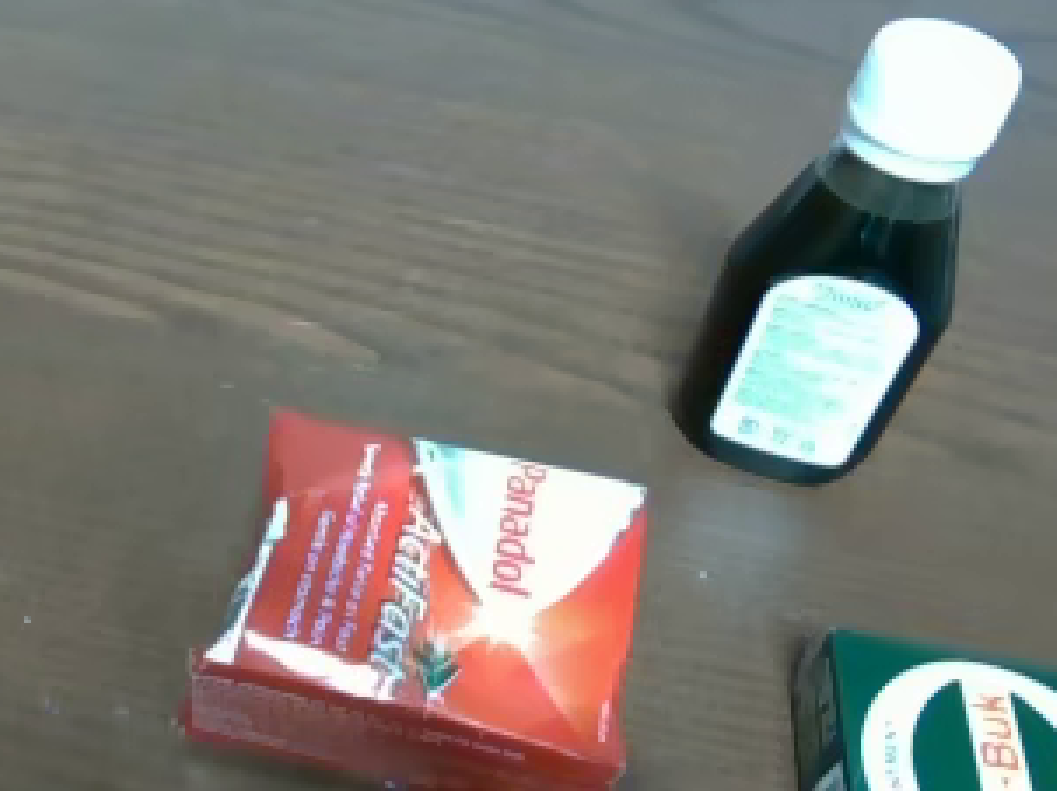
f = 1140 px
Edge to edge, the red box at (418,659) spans 0.075 metres.
